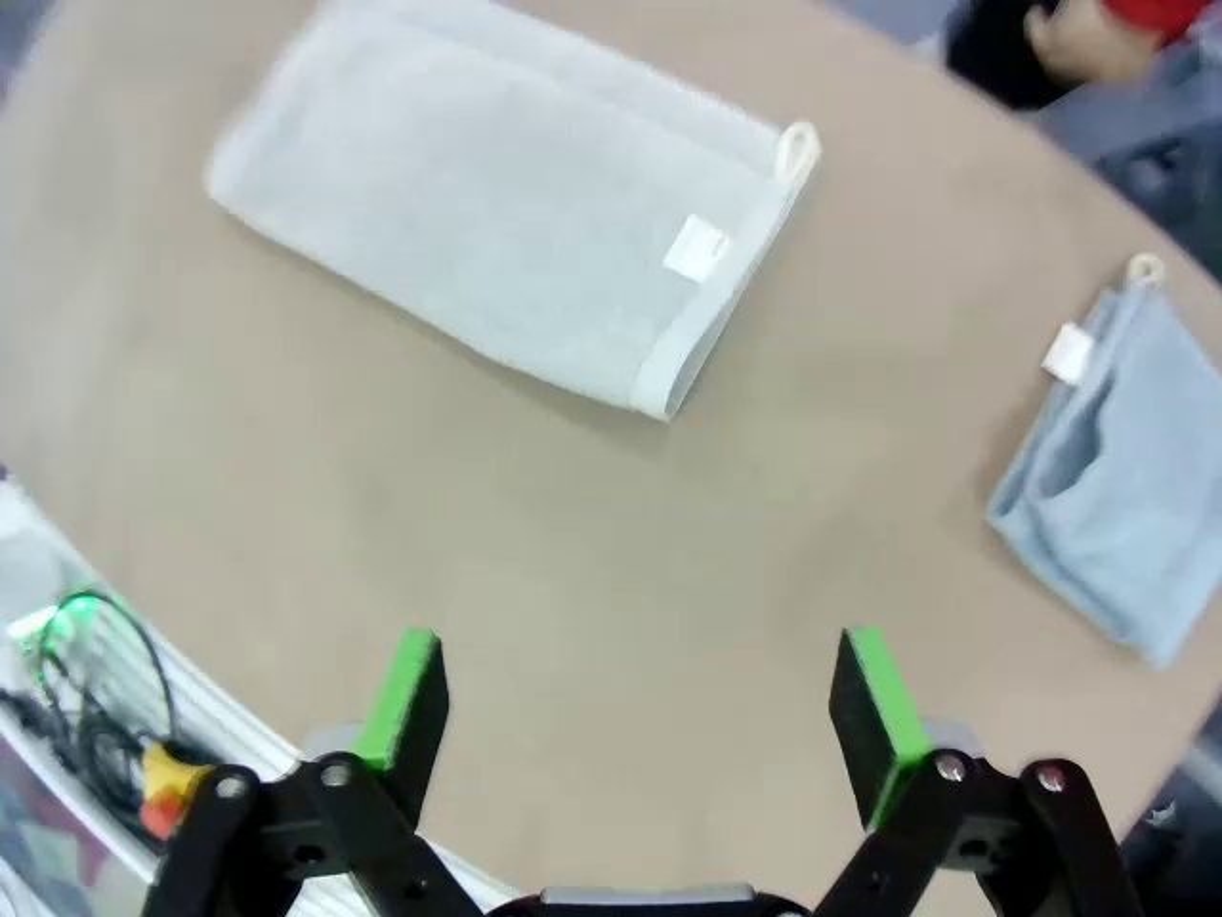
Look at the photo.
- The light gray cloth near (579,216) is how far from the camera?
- 37.0 cm
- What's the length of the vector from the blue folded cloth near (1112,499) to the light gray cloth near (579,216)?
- 33.8 cm
